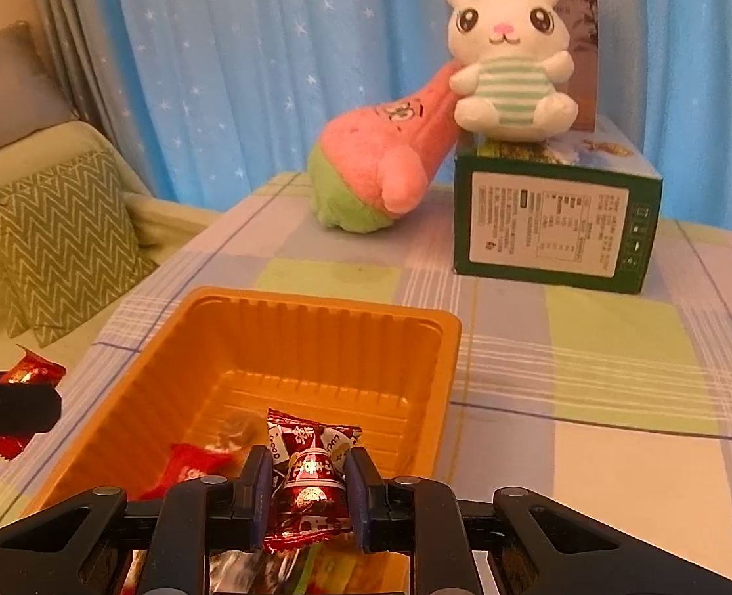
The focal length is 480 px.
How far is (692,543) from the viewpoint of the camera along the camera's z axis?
0.24m

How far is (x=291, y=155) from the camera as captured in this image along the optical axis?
105.5 centimetres

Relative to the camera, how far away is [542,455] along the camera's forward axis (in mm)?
314

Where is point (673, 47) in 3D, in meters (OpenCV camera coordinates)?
(0.470, -0.381, 0.562)

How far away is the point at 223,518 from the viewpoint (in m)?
0.08

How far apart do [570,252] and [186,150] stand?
3.572 feet

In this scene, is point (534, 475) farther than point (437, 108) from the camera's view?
No

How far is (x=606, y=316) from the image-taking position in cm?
43.1

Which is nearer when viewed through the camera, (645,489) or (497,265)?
(645,489)

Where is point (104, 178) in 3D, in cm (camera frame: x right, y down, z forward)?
(-64.5, -31.3, 108.6)

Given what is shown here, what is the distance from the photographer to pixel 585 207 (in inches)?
16.79

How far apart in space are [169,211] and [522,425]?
1.08 meters

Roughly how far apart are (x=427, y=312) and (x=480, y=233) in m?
0.16

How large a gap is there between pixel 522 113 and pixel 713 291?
0.30 m

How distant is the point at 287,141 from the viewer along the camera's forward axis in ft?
3.41

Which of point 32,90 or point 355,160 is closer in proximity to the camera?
point 355,160

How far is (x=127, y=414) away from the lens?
292 millimetres

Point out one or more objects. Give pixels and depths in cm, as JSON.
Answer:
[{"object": "checked tablecloth", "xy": [605, 387], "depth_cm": 36.1}, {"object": "white plush rabbit", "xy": [507, 64], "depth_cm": 41.4}, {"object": "green box", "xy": [556, 228], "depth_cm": 44.6}, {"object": "dark red wrapped candy", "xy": [313, 472], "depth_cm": 13.1}]
